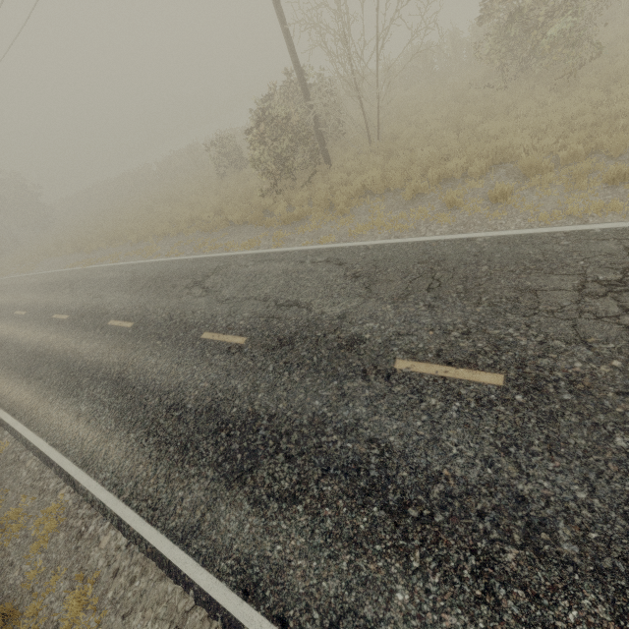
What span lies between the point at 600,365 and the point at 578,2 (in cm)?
1156

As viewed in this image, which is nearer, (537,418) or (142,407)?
(537,418)

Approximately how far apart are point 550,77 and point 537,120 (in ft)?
14.6

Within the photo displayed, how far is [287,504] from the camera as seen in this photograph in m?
4.27

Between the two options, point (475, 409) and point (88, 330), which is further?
point (88, 330)

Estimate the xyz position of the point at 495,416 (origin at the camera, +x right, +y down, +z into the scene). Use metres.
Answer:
(2.30, 1.29, 3.98)

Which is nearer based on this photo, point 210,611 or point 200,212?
point 210,611

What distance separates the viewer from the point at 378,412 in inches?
183

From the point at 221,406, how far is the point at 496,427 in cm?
453

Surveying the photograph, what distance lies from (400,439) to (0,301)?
25.3m

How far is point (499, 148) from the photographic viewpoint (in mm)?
8711

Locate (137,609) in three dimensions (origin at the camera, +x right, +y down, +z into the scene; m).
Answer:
(-2.41, 4.02, 4.28)

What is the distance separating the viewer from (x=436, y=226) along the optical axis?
7766mm

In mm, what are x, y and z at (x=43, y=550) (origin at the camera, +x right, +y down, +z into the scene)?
(-4776, 4169, 5547)

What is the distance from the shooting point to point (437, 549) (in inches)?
131

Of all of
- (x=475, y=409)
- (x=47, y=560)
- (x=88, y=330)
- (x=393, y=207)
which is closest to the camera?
(x=475, y=409)

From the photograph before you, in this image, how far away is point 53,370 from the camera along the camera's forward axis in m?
9.84

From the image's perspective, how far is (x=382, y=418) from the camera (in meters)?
4.55

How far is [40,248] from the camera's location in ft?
84.5

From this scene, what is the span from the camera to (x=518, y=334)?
4.64 metres

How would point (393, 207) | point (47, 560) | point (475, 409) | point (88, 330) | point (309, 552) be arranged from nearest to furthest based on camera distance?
point (309, 552) → point (475, 409) → point (47, 560) → point (393, 207) → point (88, 330)

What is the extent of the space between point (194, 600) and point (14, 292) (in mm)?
23497
